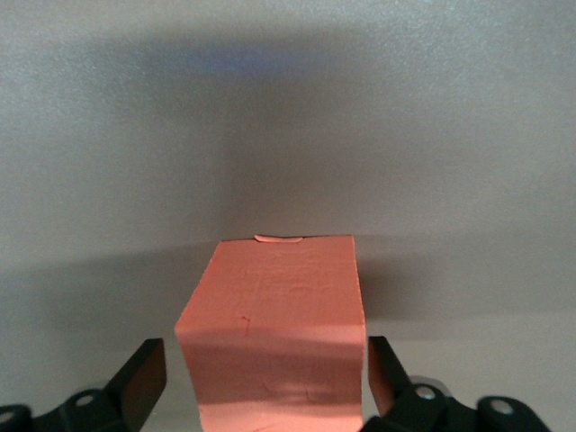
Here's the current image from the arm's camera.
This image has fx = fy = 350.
### I wonder if the orange block located at 274,324 is further away from the camera than point 242,286.
nope

### What's the depth of point 301,325 in this frame? Give it in millimetres.
112

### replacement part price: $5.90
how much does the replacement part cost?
the replacement part costs $5.90.

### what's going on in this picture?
an orange-red block sits between two dark gripper fingers on a plain grey surface.

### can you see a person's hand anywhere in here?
no, no hand in view

